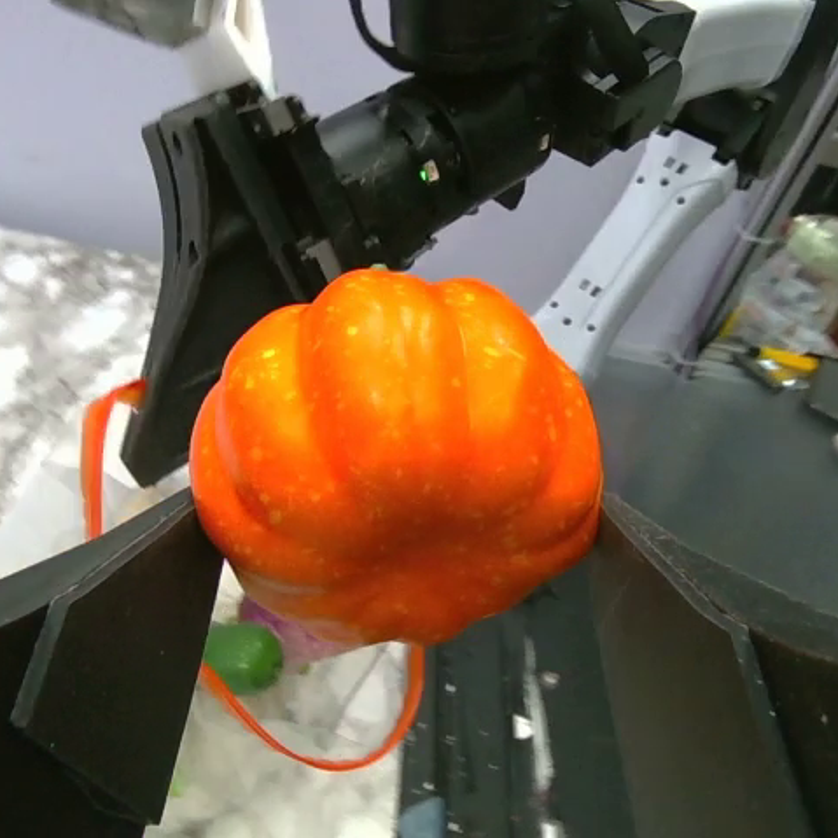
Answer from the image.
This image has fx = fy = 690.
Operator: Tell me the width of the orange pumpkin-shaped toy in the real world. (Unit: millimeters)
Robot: ~72 mm
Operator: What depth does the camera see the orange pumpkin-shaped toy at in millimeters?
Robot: ~102 mm
